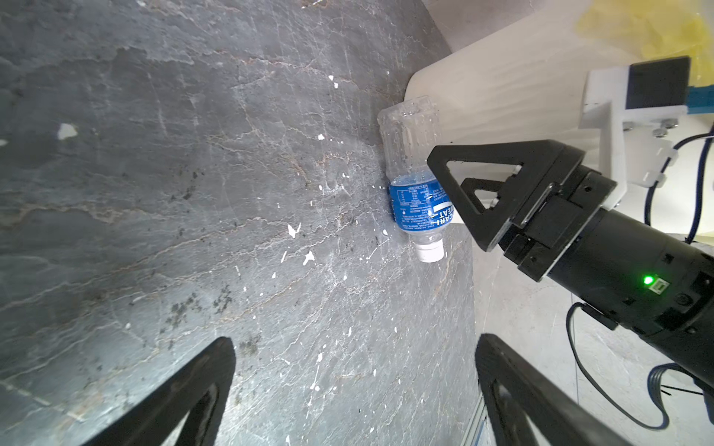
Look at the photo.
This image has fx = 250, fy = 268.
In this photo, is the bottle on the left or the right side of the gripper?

right

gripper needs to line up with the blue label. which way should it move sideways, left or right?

right

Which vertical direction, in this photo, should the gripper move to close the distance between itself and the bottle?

up

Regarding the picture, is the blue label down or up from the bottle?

down

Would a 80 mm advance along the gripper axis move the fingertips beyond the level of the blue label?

No.

